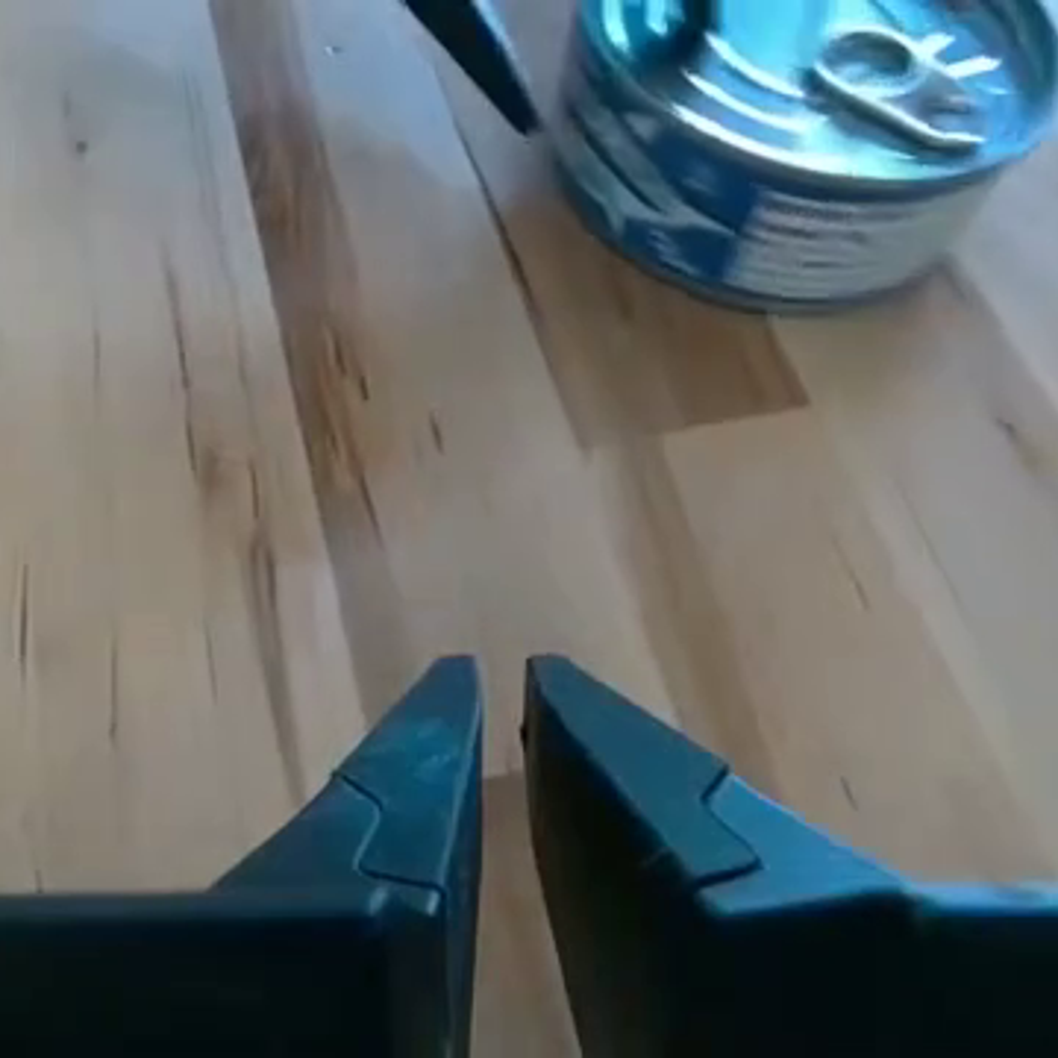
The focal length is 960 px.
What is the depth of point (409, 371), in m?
0.164
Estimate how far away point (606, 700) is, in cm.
9.2
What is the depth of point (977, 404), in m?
0.168
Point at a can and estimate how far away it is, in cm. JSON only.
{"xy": [789, 133], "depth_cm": 15.5}
